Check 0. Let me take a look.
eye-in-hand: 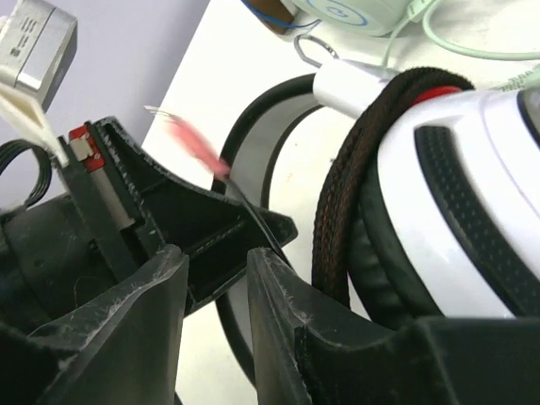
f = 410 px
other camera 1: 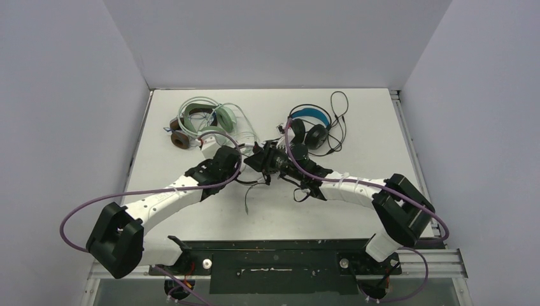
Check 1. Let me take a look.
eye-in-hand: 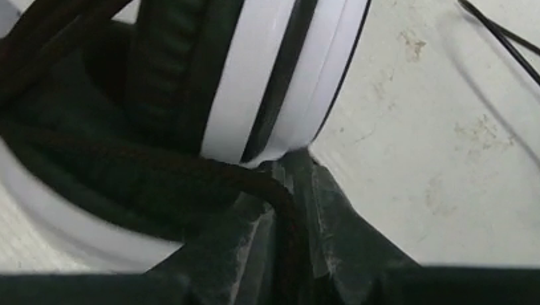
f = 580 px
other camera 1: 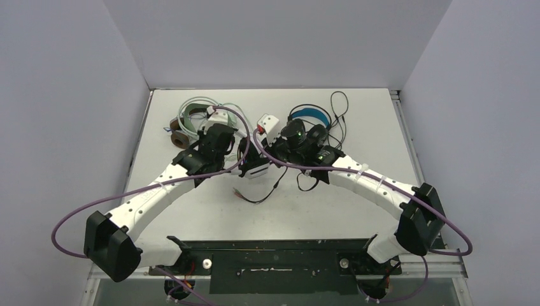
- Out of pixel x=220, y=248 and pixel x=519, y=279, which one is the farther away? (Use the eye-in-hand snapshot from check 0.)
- Pixel x=220, y=248
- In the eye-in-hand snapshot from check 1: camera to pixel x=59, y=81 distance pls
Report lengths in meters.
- 0.161 meters
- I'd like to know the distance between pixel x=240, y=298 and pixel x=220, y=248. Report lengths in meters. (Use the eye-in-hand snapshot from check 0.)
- 0.029 meters
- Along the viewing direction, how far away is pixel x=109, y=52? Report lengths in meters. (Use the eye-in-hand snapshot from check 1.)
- 0.167 meters
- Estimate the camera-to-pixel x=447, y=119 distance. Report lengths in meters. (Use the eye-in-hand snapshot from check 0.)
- 0.116 meters
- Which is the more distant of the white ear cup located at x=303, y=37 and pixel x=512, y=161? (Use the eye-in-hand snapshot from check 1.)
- Pixel x=512, y=161
